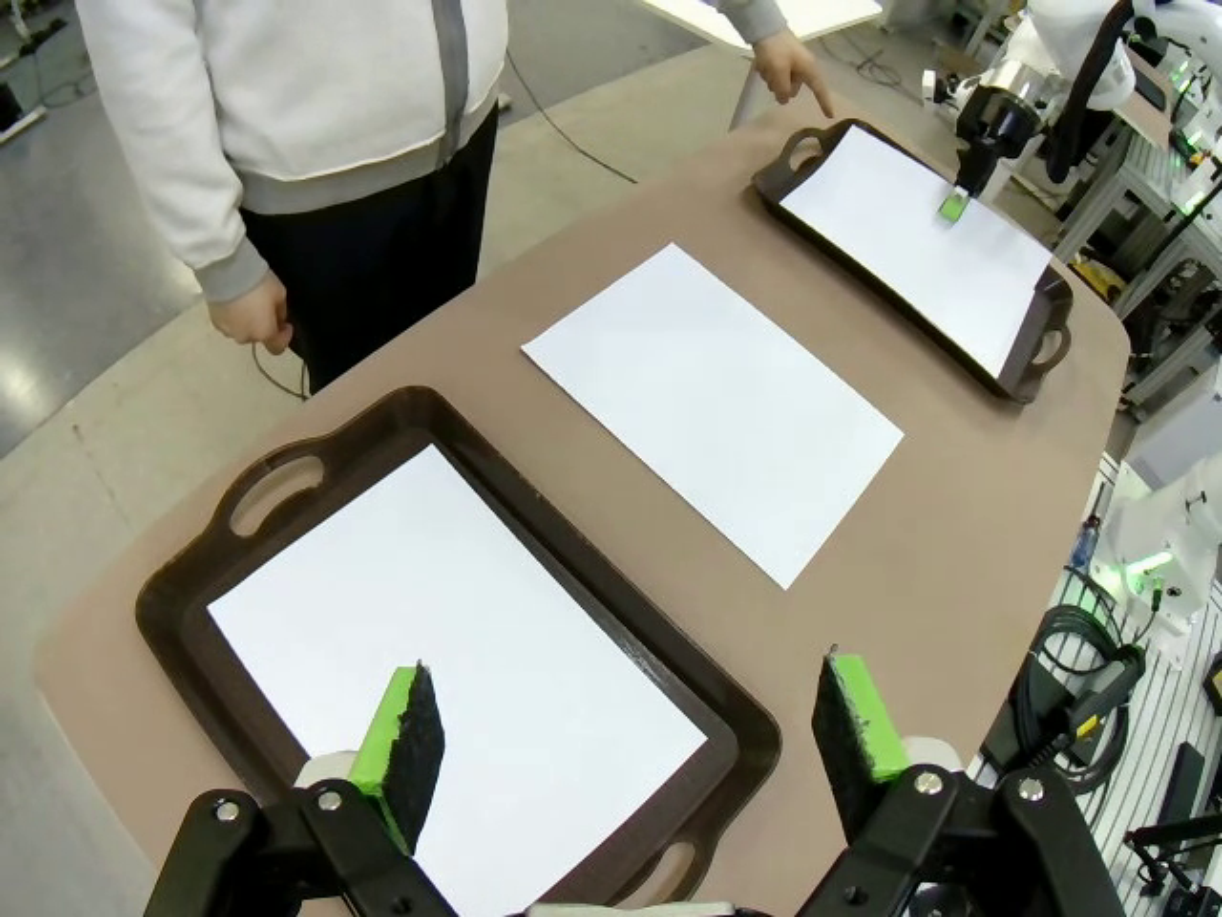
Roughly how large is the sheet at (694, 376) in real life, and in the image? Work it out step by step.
Physical size: about 29.5 cm
Edges: (600, 292), (846, 513)
Apparent size = sqrt((846 - 600)^2 + (513 - 292)^2) = 331 px
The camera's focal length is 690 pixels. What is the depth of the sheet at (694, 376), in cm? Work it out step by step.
Depth = focal length * physical size / apparent size = 690 * 29.5 / 331 = 61.5 cm
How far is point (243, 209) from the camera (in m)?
0.583
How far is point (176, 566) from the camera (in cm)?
42.5
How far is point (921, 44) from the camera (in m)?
2.789
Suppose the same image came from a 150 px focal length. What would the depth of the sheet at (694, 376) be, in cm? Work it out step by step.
Depth = focal length * physical size / apparent size = 150 * 29.5 / 331 = 13.4 cm
